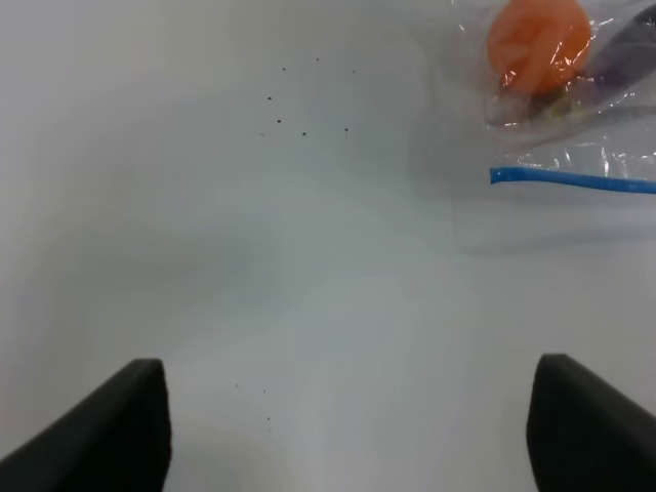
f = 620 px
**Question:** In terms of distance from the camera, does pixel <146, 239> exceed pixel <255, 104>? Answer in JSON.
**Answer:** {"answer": false}

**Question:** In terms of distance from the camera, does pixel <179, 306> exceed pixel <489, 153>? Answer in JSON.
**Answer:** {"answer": false}

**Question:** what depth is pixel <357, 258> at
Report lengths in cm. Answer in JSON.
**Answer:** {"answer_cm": 44.0}

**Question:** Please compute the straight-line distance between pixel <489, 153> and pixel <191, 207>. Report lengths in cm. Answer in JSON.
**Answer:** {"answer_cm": 23.9}

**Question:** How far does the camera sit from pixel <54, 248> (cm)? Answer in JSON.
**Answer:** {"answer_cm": 43.9}

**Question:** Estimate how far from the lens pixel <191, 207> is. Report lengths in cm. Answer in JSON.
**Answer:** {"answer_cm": 46.2}

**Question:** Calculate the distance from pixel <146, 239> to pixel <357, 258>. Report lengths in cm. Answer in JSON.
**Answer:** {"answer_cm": 15.1}

